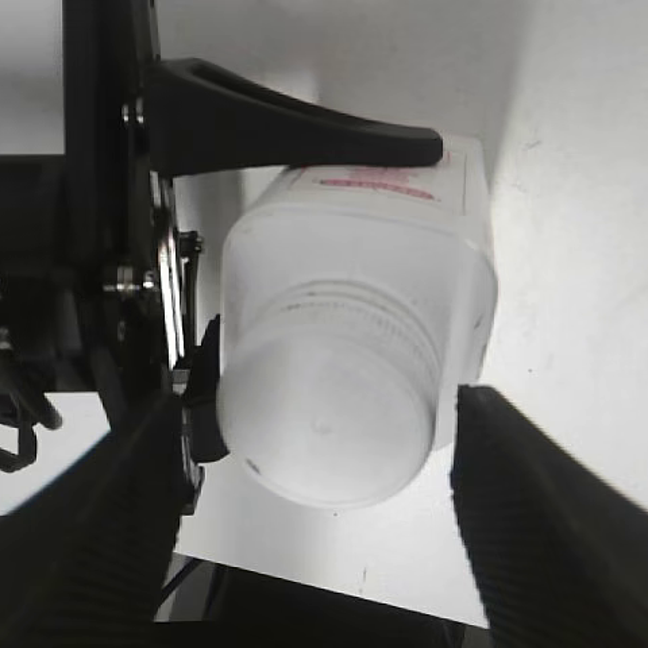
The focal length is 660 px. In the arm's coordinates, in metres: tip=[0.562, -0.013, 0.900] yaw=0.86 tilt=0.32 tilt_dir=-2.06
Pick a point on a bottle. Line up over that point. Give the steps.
Bottle: at (359, 280)
Where the gripper would land: (319, 438)
Gap right in the picture: about 0.002 m
Gap up in the picture: about 0.021 m
Picture right, in the arm's axes = (cos(yaw), sin(yaw)) = (cos(0.86), sin(0.86)) = (0.652, 0.758)
Picture up, in the arm's axes = (-sin(yaw), cos(yaw)) = (-0.758, 0.652)
Move = gap right * picture right + gap up * picture up = 0.002 * (0.652, 0.758) + 0.021 * (-0.758, 0.652) = (-0.015, 0.015) m
Goal = tip + move = (0.562, -0.013) + (-0.015, 0.015) = (0.547, 0.002) m
Distance to move = sqrt((-0.015)^2 + 0.015^2) = 0.021 m
Already lined up (within 0.02 m)? 0.021 >= 0.02, so no
